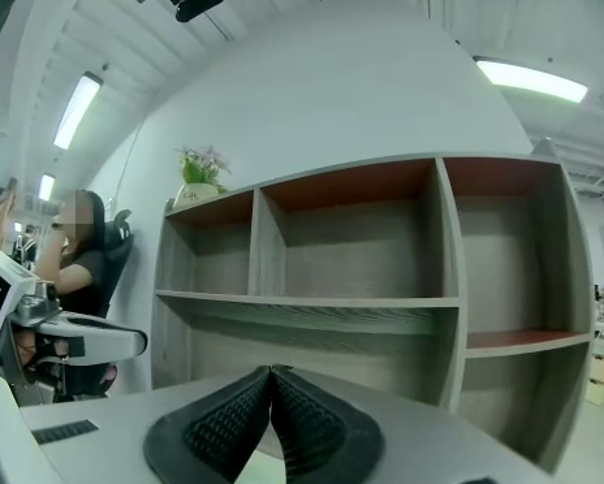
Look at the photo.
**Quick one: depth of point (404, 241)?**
About 38.3 centimeters.

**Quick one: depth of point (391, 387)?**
About 30.8 centimeters.

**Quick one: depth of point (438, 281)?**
About 29.7 centimeters.

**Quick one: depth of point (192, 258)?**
About 53.4 centimeters.

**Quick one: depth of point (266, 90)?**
About 68.5 centimeters.

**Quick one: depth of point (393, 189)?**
About 36.8 centimeters.

